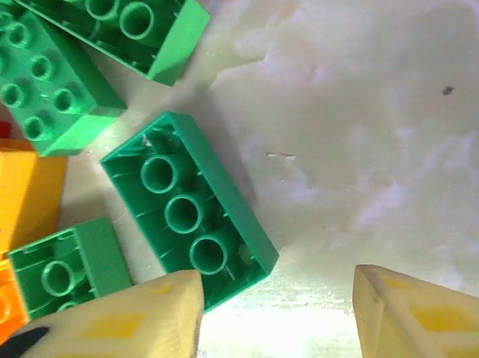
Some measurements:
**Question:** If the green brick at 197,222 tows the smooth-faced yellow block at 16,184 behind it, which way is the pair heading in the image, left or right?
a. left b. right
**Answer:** b

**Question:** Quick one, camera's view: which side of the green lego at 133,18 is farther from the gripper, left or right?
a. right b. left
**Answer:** b

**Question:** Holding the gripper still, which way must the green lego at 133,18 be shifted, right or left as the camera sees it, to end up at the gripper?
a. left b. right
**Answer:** b

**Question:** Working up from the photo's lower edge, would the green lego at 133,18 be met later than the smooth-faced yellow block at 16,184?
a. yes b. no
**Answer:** a

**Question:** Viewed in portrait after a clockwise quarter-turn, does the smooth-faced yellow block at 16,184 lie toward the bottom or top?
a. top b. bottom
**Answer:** a

